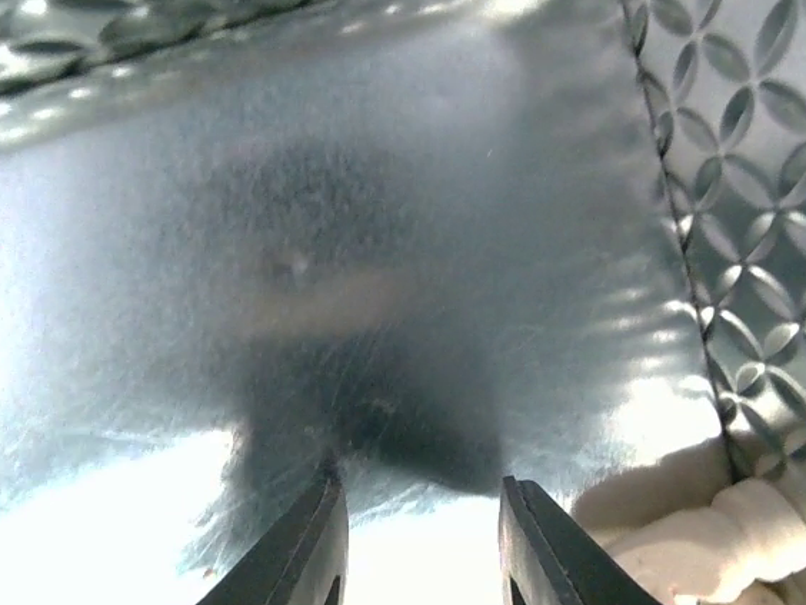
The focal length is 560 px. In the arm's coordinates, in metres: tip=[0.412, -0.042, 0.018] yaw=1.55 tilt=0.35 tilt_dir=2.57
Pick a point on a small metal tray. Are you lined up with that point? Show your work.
Small metal tray: pixel (387, 220)
Spot straight below the gripper: (417, 496)
Offset right in the picture ≈ -0.004 m
Offset up in the picture ≈ 0.050 m
Picture right, in the arm's axes = (cos(yaw), sin(yaw)) = (cos(1.55), sin(1.55)) = (0.021, 1.000)
Picture up, in the arm's axes = (-sin(yaw), cos(yaw)) = (-1.000, 0.021)
Move = offset right × picture right + offset up × picture up = -0.004 × (0.021, 1.000) + 0.050 × (-1.000, 0.021) = (-0.050, -0.003) m
Goal = tip + move = (0.412, -0.042) + (-0.050, -0.003) = (0.362, -0.045) m
Length of the move = √((-0.050)² + (-0.003)²) = 0.050 m
Lined up (within 0.02 m)? 0.050 ≥ 0.02, so no
